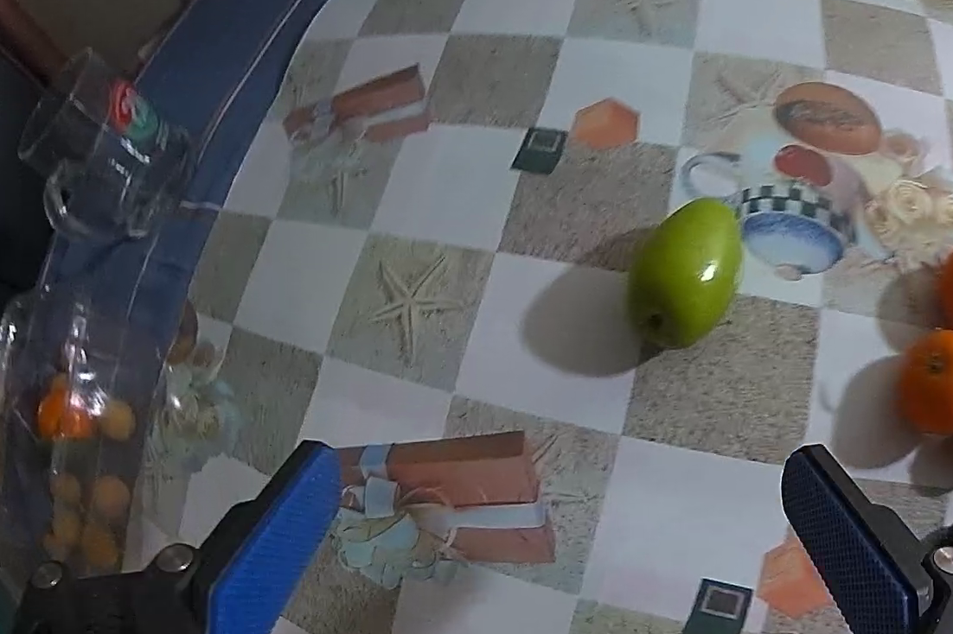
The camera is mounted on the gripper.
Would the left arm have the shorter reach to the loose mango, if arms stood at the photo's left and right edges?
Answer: no
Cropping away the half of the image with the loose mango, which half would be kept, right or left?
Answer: left
